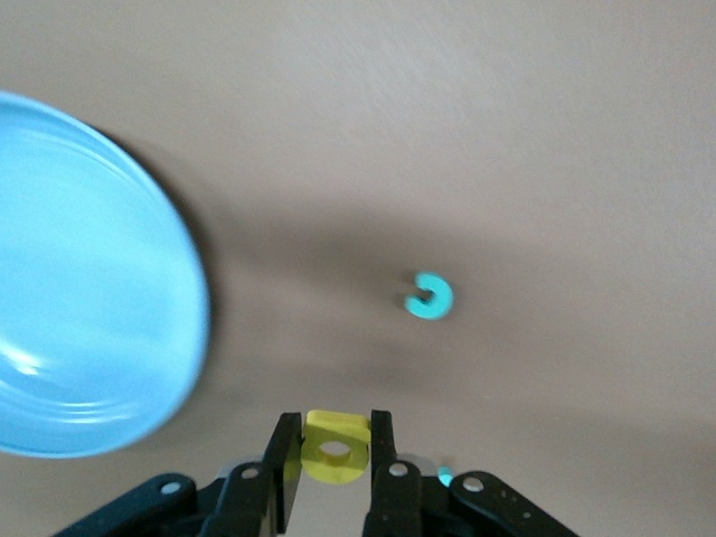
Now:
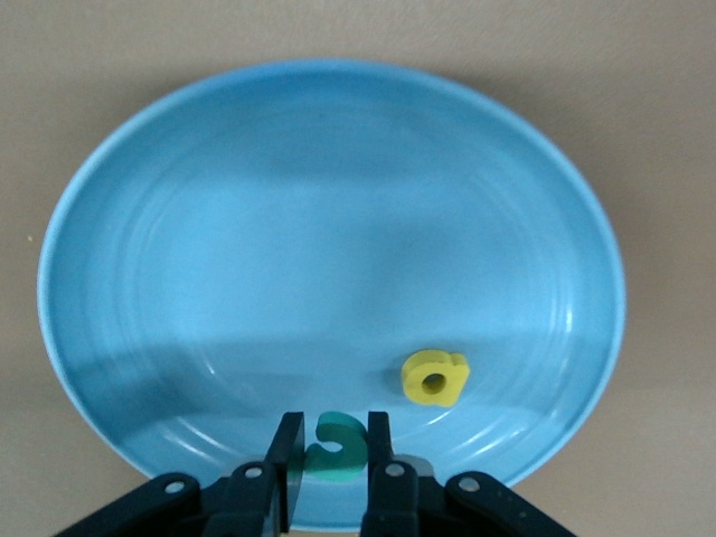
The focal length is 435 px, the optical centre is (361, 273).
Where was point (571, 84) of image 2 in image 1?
[209, 170]
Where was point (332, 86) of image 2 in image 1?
[55, 123]
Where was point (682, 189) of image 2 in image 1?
[278, 258]
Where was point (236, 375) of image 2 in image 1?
out of view
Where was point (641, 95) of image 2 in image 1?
[249, 190]
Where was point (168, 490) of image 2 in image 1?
on the gripper
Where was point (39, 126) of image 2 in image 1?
out of view
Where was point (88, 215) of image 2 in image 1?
out of view
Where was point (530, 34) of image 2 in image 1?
[186, 135]
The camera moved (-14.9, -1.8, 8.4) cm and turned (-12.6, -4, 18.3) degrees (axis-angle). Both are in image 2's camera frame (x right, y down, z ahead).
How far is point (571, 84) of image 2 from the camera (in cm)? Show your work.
Match in image 1: (209, 170)
Lens distortion: small
Without the rotation = (209, 170) rotated by (12.6, 4, -18.3) degrees = (192, 120)
Disparity in x = 192 - 571 = -379 px
Pixels from centre = 192 - 361 = -169 px
Depth = (focal length * move right - pixels from centre * move ahead) / disparity = (435 * (-14.9) - (-169) * 8.4) / (-379) = (-6481.5 - (-1419.6)) / (-379) = -5061.9 / (-379) = 13.4 cm
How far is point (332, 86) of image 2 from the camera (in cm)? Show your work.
Match in image 1: (55, 123)
Lens distortion: small
Without the rotation = (55, 123) rotated by (12.6, 4, -18.3) degrees = (30, 125)
Disparity in x = 30 - 332 = -302 px
Pixels from centre = 30 - 361 = -331 px
Depth = (focal length * move right - pixels from centre * move ahead) / disparity = (435 * (-14.9) - (-331) * 8.4) / (-302) = (-6481.5 - (-2780.4)) / (-302) = -3701.1 / (-302) = 12.3 cm
